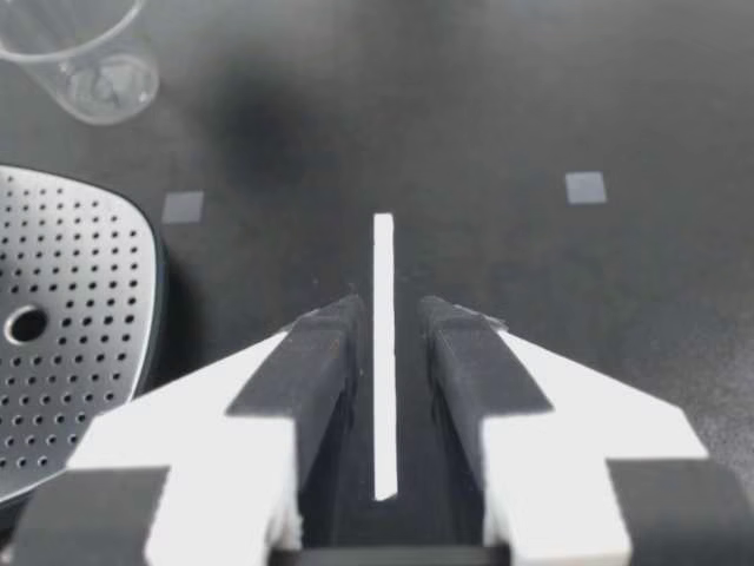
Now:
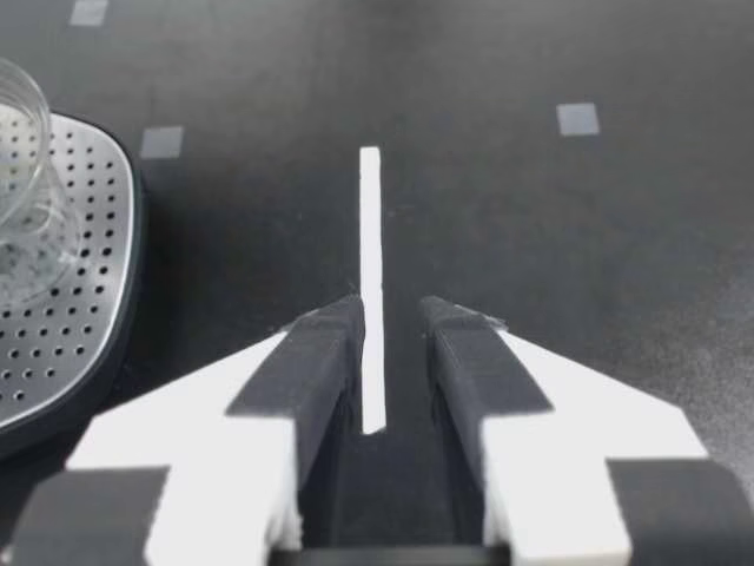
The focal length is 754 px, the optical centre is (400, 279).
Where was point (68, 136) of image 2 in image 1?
[94, 204]
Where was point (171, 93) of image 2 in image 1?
[193, 159]
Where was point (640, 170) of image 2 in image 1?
[645, 238]
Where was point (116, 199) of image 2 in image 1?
[138, 264]
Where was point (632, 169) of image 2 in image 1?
[637, 237]
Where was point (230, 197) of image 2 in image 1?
[247, 261]
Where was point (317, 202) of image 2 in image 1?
[332, 266]
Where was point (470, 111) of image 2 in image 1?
[481, 179]
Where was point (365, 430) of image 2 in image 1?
[377, 496]
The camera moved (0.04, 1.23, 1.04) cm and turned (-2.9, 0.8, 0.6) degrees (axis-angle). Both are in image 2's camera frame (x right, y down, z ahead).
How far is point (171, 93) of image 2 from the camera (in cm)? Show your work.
In image 1: (193, 159)
Lens distortion: small
With the camera's turn undone = (193, 159) rotated by (2.9, -0.8, -0.6) degrees = (178, 121)
Shift in y = 121 - 93 = 28 px
Pixels from centre = 121 - 279 = -158 px
Depth = (focal length * move down - pixels from centre * move ahead) / shift = (754 * 1.23 - (-158) * 1.04) / 28 = (927.42 - (-164.32)) / 28 = 1091.74 / 28 = 39.0 cm
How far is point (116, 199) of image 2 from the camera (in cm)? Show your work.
In image 1: (138, 264)
Lens distortion: small
With the camera's turn undone = (138, 264) rotated by (2.9, -0.8, -0.6) degrees = (125, 228)
Shift in y = 228 - 199 = 29 px
Pixels from centre = 228 - 279 = -51 px
Depth = (focal length * move down - pixels from centre * move ahead) / shift = (754 * 1.23 - (-51) * 1.04) / 29 = (927.42 - (-53.04)) / 29 = 980.46 / 29 = 33.8 cm
